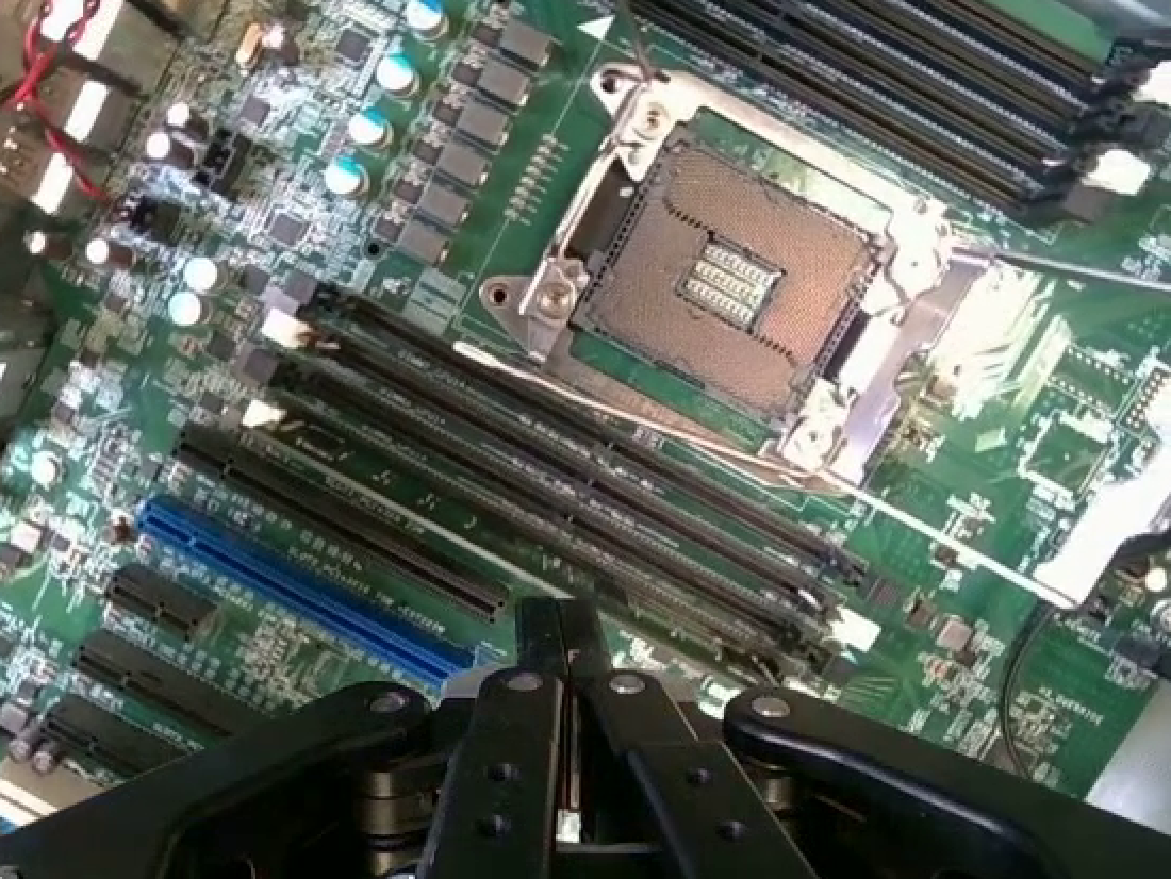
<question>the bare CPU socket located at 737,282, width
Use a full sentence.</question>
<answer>The real width of the bare CPU socket located at 737,282 is roughly 5.8 cm.</answer>
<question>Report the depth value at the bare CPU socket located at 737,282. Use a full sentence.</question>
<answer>Measured from the camera, the bare CPU socket located at 737,282 is 19.9 cm away.</answer>
